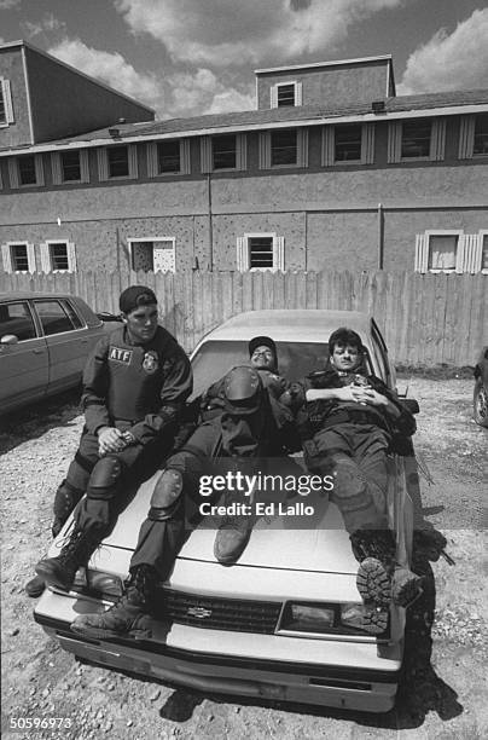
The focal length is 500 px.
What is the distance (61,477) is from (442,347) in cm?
780

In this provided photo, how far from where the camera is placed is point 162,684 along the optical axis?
8.57ft

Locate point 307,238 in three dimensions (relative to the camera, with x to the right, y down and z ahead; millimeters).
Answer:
(2048, -4232, 16281)

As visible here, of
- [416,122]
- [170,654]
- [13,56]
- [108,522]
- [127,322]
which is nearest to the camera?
[170,654]

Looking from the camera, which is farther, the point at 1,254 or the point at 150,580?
the point at 1,254

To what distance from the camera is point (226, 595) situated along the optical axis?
2.23 m

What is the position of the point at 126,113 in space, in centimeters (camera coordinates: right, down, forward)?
(-625, -1363, 2678)

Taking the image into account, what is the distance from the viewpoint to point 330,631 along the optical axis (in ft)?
7.16

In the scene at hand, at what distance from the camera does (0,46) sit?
19.9m

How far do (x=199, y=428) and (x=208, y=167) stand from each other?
1536 centimetres

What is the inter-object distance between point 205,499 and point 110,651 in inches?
32.3

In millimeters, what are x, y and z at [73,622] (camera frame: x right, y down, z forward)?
(-788, 1162, 2326)

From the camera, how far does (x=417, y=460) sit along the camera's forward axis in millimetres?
5547

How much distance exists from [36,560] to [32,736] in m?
1.59

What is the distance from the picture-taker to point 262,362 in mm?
3605

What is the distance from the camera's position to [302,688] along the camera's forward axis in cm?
217

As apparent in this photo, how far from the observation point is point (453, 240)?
1542 centimetres

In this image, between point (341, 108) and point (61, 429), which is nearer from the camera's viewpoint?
point (61, 429)

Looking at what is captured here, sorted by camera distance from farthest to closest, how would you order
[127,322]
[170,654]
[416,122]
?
[416,122]
[127,322]
[170,654]

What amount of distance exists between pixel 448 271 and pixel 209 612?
15.1 m

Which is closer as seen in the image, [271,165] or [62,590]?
[62,590]

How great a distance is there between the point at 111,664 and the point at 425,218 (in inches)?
611

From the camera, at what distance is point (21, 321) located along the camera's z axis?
6930 mm
